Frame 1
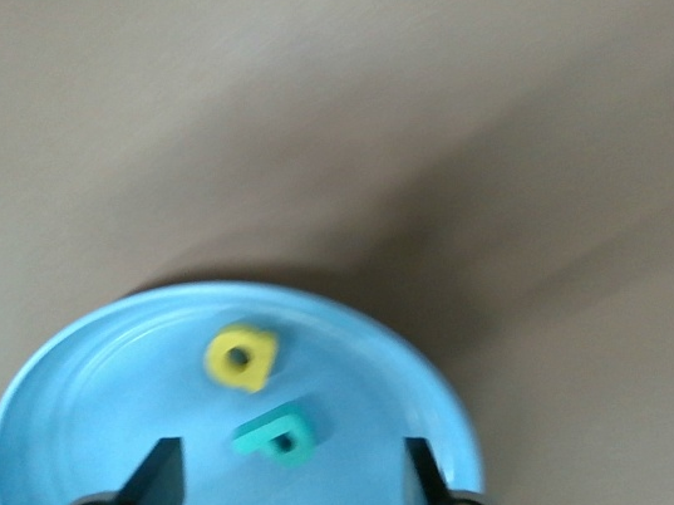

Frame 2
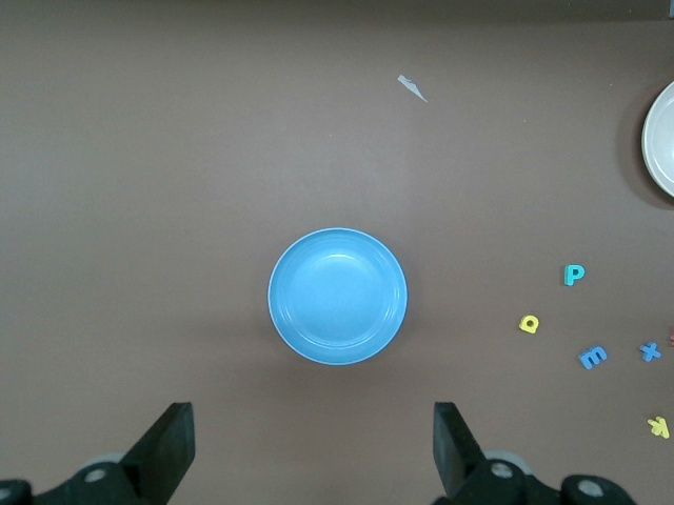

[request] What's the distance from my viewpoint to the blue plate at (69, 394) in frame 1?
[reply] 18.4 cm.
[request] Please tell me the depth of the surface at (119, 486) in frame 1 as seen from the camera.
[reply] 20.5 cm.
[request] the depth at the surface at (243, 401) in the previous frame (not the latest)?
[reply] 19.5 cm.
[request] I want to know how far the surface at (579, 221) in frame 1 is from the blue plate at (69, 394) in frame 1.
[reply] 20.7 cm.
